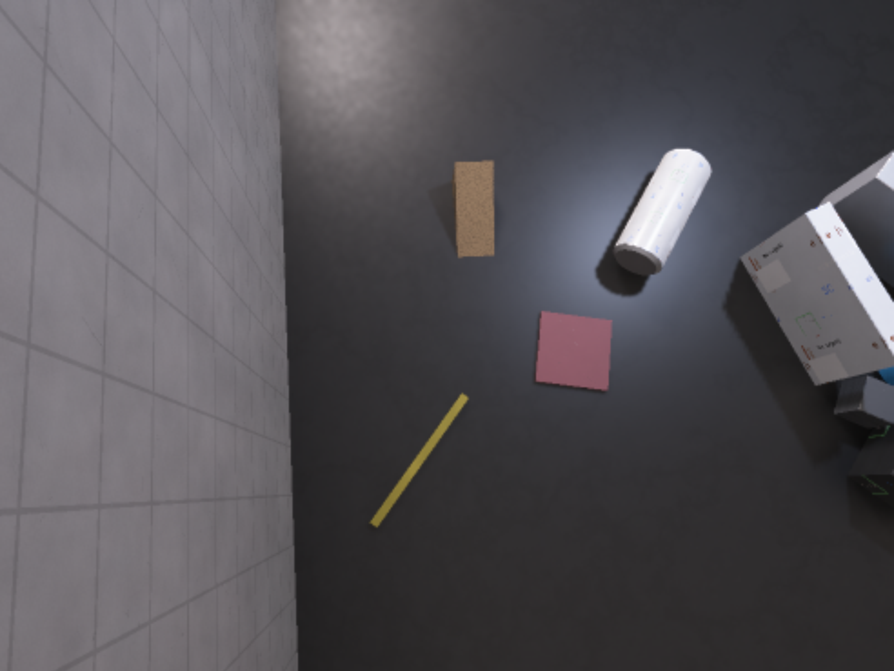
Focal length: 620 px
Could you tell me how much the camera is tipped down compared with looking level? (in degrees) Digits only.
75
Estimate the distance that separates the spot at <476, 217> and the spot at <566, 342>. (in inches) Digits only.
6.4
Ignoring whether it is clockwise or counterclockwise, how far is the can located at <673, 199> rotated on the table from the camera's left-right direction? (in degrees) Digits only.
60
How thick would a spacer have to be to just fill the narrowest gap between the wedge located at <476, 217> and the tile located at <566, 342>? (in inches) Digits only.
3.1
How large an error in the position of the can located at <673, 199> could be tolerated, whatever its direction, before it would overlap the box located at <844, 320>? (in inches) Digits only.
3.0
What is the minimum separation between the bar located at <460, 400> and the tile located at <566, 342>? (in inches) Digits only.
2.8
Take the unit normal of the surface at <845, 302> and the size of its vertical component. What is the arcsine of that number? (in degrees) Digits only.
0
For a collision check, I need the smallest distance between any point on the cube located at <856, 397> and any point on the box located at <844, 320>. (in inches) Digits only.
0.3
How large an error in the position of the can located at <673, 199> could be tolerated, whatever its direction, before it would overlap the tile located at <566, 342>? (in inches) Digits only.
2.4
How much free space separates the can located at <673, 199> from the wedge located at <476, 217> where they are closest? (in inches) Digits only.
4.9
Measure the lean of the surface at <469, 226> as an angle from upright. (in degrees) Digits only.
66
